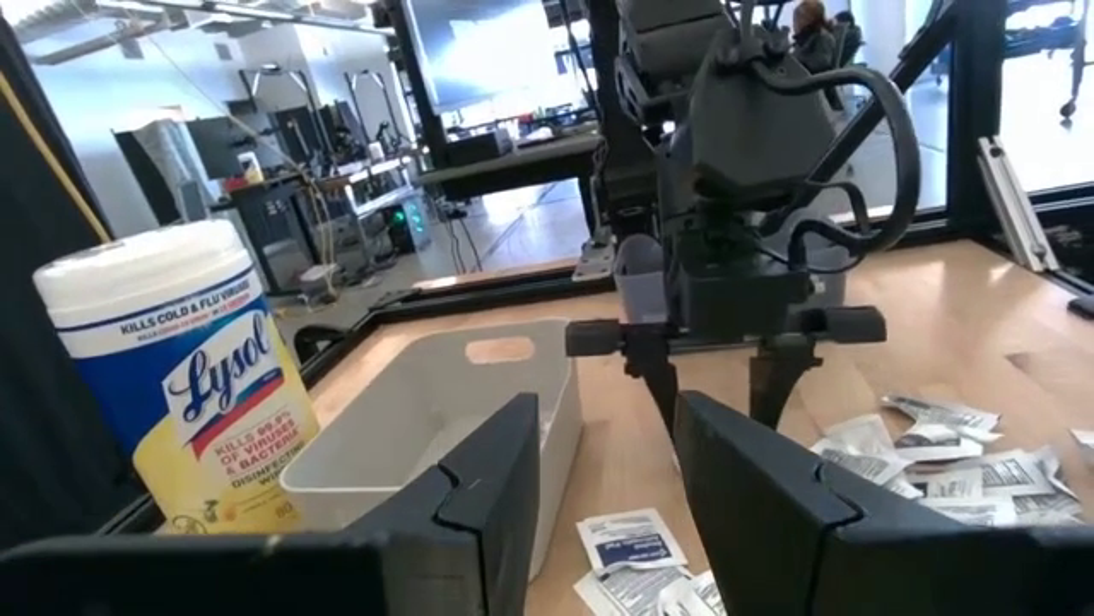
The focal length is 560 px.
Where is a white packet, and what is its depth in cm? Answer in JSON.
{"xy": [628, 539], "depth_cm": 30.0}
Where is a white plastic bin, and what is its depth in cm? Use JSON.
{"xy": [435, 394], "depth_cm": 46.2}
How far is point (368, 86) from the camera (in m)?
5.075
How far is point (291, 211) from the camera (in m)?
4.480
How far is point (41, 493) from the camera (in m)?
1.722
